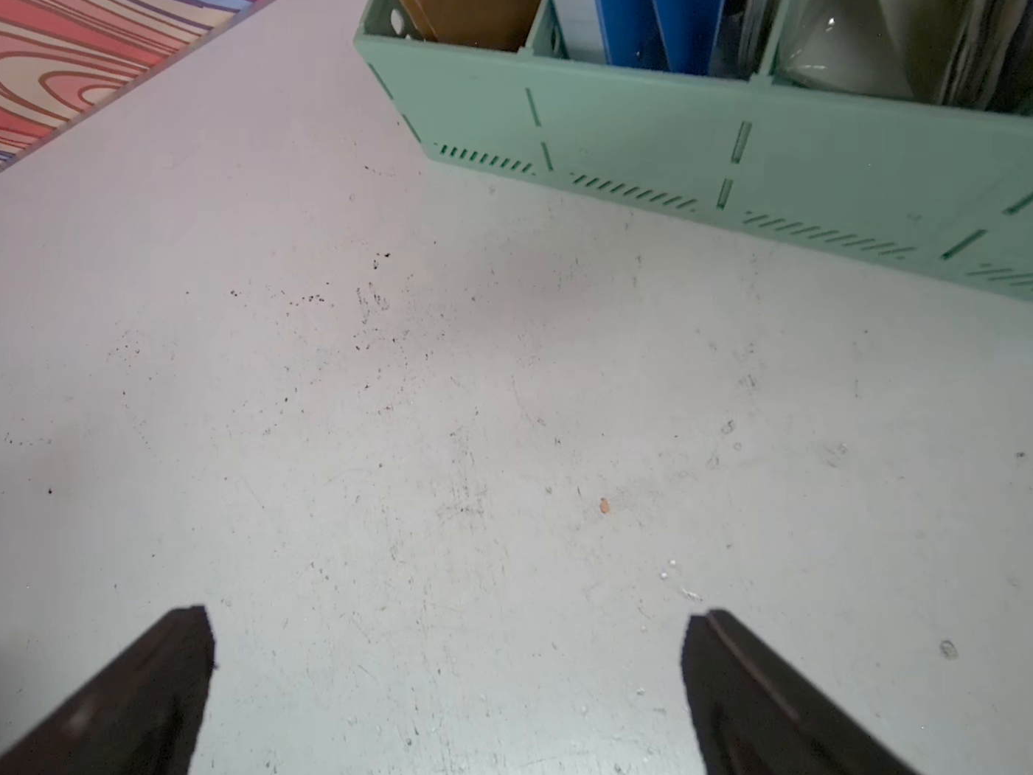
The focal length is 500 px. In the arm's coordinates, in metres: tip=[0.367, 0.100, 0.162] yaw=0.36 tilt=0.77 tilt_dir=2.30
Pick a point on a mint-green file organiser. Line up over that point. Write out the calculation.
Mint-green file organiser: pixel (769, 147)
Spot straight below the gripper: (573, 550)
Offset right in the picture ≈ 0.082 m
Offset up in the picture ≈ 0.134 m
Picture right, in the arm's axes = (cos(yaw), sin(yaw)) = (cos(0.36), sin(0.36)) = (0.936, 0.352)
Picture up, in the arm's axes = (-sin(yaw), cos(yaw)) = (-0.352, 0.936)
Move = offset right * picture right + offset up * picture up = 0.082 * (0.936, 0.352) + 0.134 * (-0.352, 0.936) = (0.030, 0.154) m
Goal = tip + move = (0.367, 0.100) + (0.030, 0.154) = (0.397, 0.254) m
Length of the move = sqrt(0.030^2 + 0.154^2) = 0.157 m
Lined up to begin with (within 0.02 m)? 0.157 >= 0.02, so no
